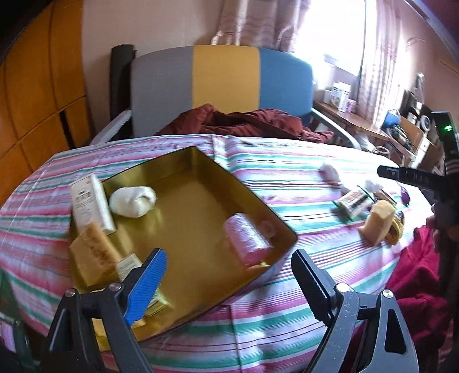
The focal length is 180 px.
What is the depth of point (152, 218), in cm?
27.9
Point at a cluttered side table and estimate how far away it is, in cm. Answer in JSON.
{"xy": [359, 120], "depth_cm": 95.6}
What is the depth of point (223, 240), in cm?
25.9
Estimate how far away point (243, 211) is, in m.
0.292
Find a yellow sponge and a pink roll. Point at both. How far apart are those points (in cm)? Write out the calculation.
Yellow sponge: pixel (92, 258), depth ≈ 16.8 cm
Pink roll: pixel (248, 240), depth ≈ 20.8 cm
Difference across the image ≈ 20.1 cm
Depth difference = 20.8 − 16.8 = 4.0 cm
Total distance = √(difference across the image² + depth difference²) = √(20.1² + 4.0²) = 20.5 cm
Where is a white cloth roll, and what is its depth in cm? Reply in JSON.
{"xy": [133, 201], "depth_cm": 25.3}
